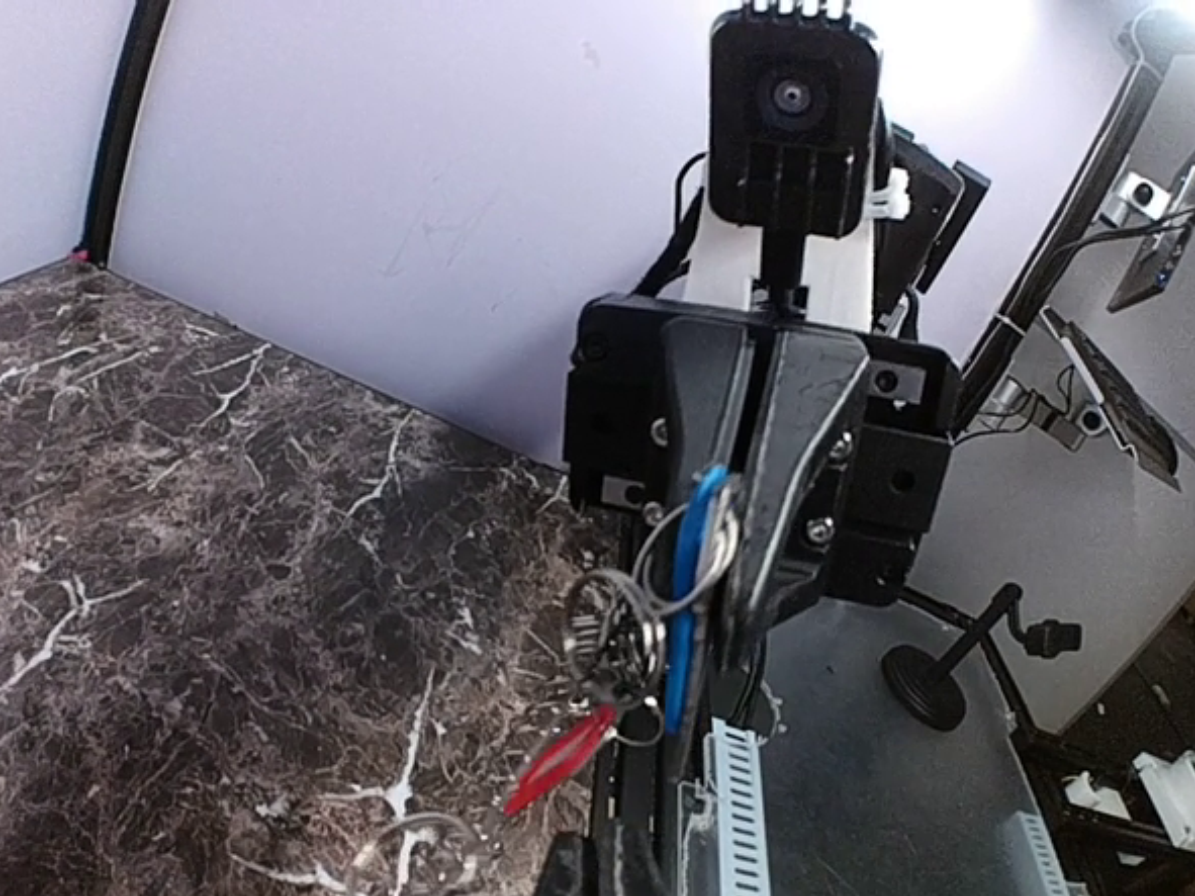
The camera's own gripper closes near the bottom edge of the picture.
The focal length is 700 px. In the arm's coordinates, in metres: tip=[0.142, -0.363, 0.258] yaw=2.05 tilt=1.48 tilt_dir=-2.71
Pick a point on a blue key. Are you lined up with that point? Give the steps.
Blue key: pixel (682, 642)
Where the gripper would land if it went straight down: below the image
Gap right in the image ≈ 0.002 m
Gap up in the image ≈ 0.024 m
Image right, in the arm's axes = (cos(yaw), sin(yaw)) = (cos(2.05), sin(2.05)) = (-0.461, 0.887)
Image up, in the arm's axes = (-sin(yaw), cos(yaw)) = (-0.887, -0.461)
Move = gap right × image right + gap up × image up = 0.002 × (-0.461, 0.887) + 0.024 × (-0.887, -0.461) = (-0.022, -0.009) m
Goal = tip + move = (0.142, -0.363) + (-0.022, -0.009) = (0.120, -0.372) m
Length of the move = √((-0.022)² + (-0.009)²) = 0.024 m
Lined up (within 0.02 m)? 0.024 ≥ 0.02, so no
